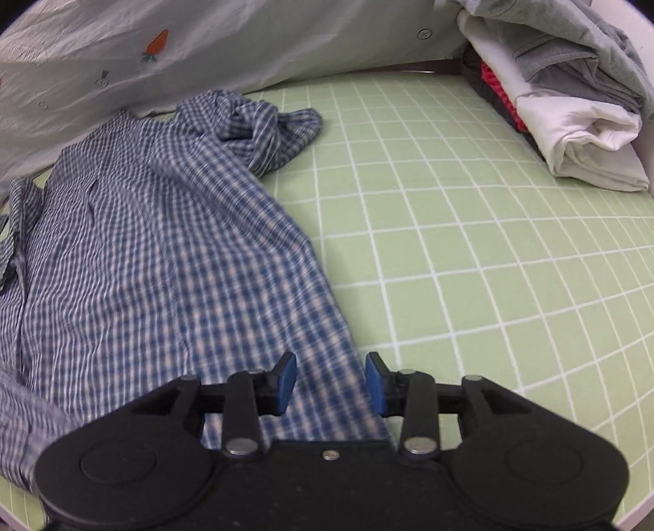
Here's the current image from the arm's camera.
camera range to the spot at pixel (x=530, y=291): 8.0 inches
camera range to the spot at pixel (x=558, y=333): 7.1 inches
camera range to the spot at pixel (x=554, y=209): 9.9 inches
